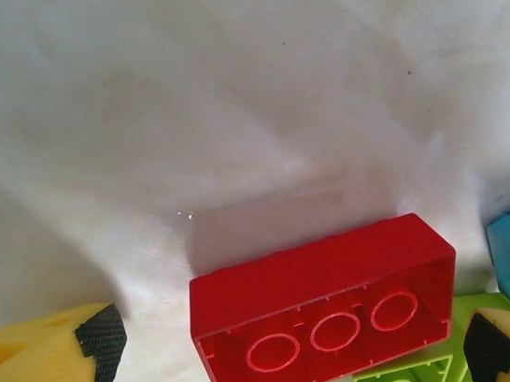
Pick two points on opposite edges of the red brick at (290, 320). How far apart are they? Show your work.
Physical size ~ 6.4 cm
Opposite edges: (198, 352), (454, 264)
Apparent size = sqrt((454 - 198)**2 + (352 - 264)**2) = 271 px
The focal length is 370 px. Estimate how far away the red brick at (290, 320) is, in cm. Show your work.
Distance from the camera = focal length * physical size / apparent size = 370 * 6.4 / 271 = 8.7 cm
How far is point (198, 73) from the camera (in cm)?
7.7
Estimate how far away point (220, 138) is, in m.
0.084
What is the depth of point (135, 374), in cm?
10.8
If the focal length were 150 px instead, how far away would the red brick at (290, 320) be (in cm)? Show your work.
Distance from the camera = focal length * physical size / apparent size = 150 * 6.4 / 271 = 3.5 cm
